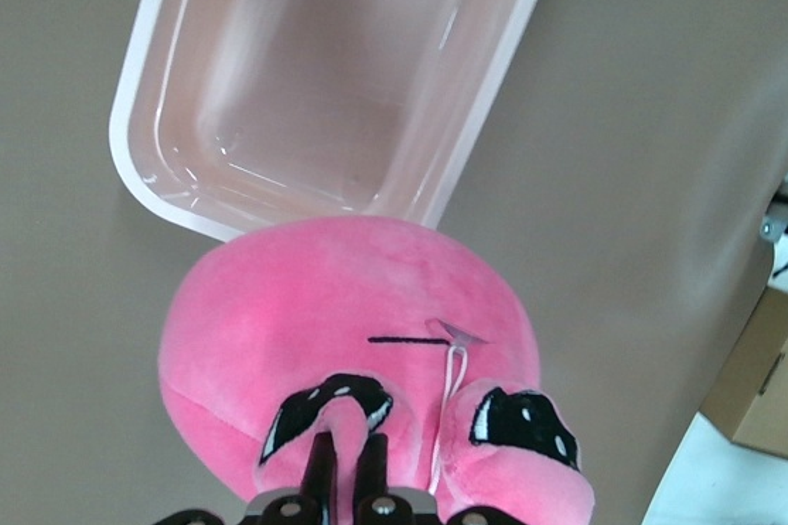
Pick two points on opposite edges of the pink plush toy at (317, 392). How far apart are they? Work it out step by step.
Actual size ~ 15.5 cm
Edge pixels: (168, 406), (538, 373)
Apparent size = sqrt((538 - 168)**2 + (406 - 373)**2) = 371 px
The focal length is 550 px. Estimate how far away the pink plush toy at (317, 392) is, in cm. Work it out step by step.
Distance = focal length * actual size / apparent size = 550 * 15.5 / 371 = 23.0 cm
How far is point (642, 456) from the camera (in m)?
0.636
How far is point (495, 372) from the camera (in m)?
0.213
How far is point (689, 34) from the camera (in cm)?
51.2
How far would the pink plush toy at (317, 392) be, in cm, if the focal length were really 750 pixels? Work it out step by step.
Distance = focal length * actual size / apparent size = 750 * 15.5 / 371 = 31.3 cm
